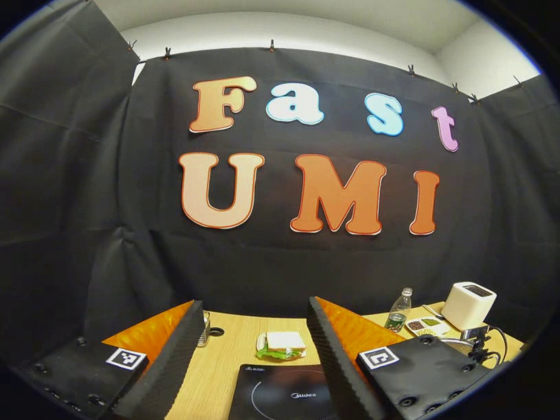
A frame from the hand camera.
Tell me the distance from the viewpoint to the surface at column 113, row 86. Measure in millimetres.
Around 579 mm.
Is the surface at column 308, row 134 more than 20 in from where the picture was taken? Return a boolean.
True
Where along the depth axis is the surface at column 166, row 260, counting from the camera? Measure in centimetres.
Around 72.9 cm.
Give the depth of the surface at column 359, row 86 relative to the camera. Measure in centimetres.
Around 85.1 cm.
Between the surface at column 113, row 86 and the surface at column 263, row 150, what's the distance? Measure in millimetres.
Around 747 mm.
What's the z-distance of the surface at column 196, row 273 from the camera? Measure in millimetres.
Around 729 mm.
